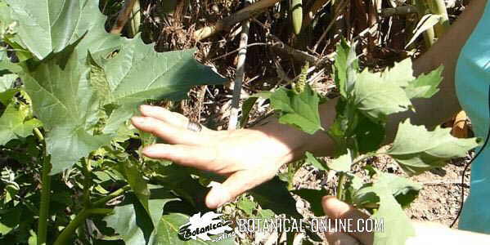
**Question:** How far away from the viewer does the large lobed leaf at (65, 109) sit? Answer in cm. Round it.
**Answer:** about 108 cm

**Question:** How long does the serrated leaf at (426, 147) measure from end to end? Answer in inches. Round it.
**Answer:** about 4 in

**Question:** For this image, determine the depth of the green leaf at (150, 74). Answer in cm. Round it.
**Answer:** about 125 cm

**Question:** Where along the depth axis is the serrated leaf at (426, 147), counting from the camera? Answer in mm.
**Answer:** about 1007 mm

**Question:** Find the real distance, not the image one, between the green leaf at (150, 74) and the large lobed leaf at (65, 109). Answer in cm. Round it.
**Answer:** about 19 cm

